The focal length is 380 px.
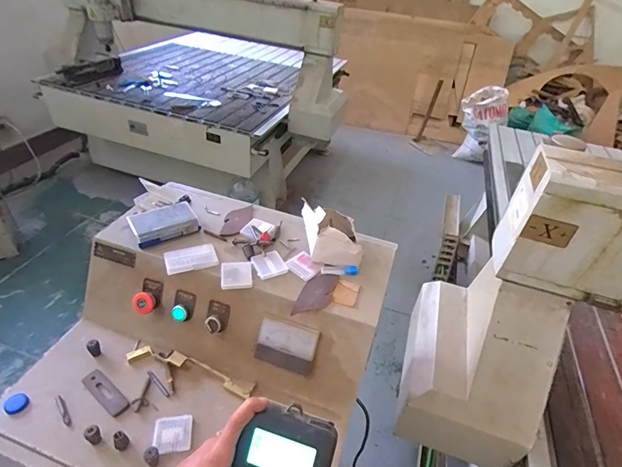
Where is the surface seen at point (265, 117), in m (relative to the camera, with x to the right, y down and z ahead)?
(-0.269, -0.690, 2.235)

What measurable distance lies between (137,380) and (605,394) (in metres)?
1.082

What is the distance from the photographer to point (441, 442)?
0.875 meters

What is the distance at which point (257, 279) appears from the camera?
2.164 ft

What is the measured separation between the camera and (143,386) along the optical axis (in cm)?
64.3

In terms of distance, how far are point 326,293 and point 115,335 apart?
41.4 cm

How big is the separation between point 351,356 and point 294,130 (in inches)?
73.66

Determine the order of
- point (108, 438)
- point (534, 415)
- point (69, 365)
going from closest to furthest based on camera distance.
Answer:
point (108, 438), point (69, 365), point (534, 415)

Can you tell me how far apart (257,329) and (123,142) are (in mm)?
2119

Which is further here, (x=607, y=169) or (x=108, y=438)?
(x=607, y=169)

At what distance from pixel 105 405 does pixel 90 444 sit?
0.190ft

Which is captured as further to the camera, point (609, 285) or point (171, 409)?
point (609, 285)

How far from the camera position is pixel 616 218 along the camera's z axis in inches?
25.04

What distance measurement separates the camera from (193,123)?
6.840ft

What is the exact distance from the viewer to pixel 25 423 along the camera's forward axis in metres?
0.587

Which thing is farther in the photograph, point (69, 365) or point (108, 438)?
point (69, 365)

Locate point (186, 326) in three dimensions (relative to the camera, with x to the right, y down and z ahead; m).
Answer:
(-0.229, 0.171, 0.691)

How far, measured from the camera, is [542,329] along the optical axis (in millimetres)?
782

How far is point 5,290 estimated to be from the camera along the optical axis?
1.980 m

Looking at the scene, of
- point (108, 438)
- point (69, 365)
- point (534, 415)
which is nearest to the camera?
point (108, 438)

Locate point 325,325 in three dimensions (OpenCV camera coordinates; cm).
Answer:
(2.3, 15.2, 61.6)

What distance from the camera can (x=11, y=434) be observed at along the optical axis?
1.882 ft

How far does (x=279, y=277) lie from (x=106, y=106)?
2101mm
